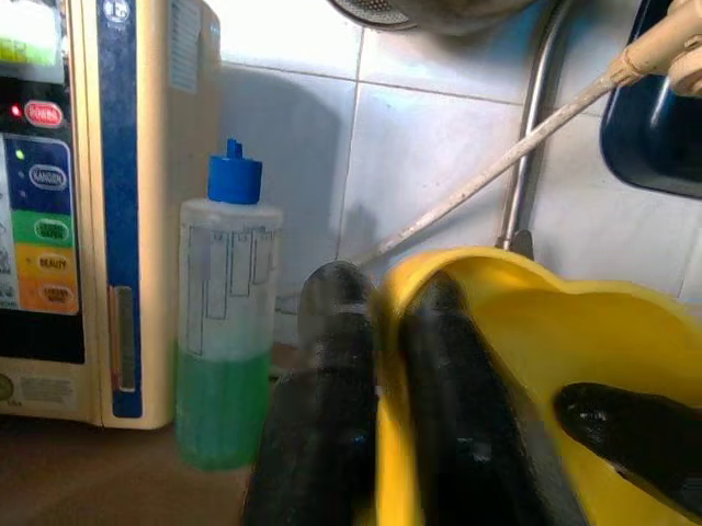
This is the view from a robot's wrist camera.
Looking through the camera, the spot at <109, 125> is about 23.5 centimetres away.
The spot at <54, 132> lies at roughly 23.4 centimetres from the camera.
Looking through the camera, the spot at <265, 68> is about 41.1 centimetres away.
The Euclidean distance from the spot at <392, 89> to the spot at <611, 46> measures 20.6 centimetres.
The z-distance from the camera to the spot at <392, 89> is 41.9 centimetres.
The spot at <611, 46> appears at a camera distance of 40.5 centimetres.
